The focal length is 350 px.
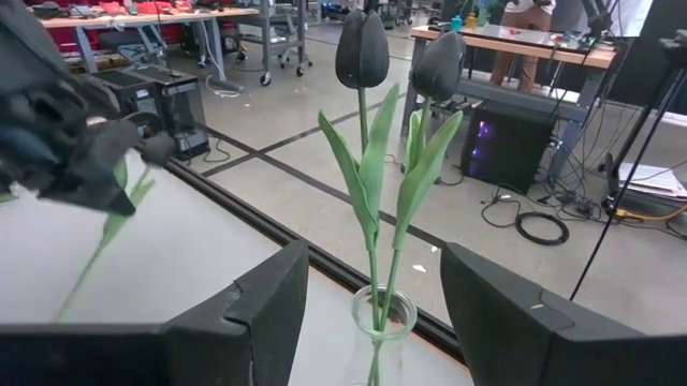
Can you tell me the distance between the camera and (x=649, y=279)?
1646 millimetres

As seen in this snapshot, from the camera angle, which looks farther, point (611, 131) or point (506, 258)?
point (611, 131)

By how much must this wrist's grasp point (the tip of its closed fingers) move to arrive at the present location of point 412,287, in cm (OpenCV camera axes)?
(29.0, 39.7, 143.0)

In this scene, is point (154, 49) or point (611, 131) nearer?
point (611, 131)

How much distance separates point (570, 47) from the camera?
199.2cm

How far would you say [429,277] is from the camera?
1.594 meters

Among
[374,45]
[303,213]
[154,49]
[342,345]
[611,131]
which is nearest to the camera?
[374,45]

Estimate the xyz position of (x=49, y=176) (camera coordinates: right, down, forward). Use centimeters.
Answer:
(-26.9, -1.6, 31.2)

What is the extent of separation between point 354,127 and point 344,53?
9.136 ft

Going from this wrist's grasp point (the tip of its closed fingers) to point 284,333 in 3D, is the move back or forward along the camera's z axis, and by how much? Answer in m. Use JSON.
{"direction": "back", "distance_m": 0.030}

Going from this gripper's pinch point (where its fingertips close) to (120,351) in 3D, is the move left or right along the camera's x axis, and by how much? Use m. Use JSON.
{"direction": "left", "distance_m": 0.033}

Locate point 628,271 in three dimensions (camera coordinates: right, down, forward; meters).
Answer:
(1.389, 0.380, 1.681)

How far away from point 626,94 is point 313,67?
11.043 ft

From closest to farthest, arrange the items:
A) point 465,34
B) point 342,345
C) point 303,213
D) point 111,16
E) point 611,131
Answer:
point 342,345 < point 303,213 < point 465,34 < point 111,16 < point 611,131

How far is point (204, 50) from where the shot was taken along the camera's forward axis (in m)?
3.697

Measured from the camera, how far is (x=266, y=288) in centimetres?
7.2

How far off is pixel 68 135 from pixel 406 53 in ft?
16.075

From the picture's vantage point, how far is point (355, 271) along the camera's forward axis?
0.447m

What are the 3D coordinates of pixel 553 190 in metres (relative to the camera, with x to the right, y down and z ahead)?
(1.369, -0.027, 2.263)

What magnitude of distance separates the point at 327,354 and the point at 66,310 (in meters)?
0.297

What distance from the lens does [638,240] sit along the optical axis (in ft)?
6.198

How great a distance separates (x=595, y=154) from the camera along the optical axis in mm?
2602

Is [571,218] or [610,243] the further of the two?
[571,218]

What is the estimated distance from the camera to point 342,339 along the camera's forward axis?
14.74 inches

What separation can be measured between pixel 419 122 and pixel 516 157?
85.60 inches

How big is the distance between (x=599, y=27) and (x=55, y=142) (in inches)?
109.49

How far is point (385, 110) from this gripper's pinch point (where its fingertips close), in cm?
13.9
